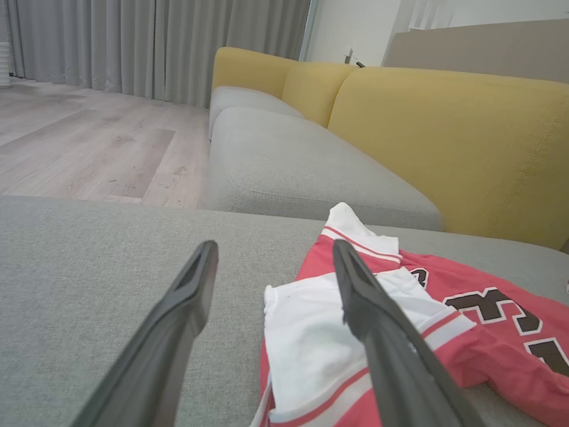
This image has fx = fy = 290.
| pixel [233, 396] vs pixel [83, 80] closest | pixel [233, 396] |
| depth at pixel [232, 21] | 3.1 metres |
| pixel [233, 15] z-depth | 3.1 metres |
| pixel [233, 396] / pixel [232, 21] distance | 3.7 metres |
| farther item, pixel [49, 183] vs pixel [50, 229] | pixel [49, 183] |
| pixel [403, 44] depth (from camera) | 1.6 metres |
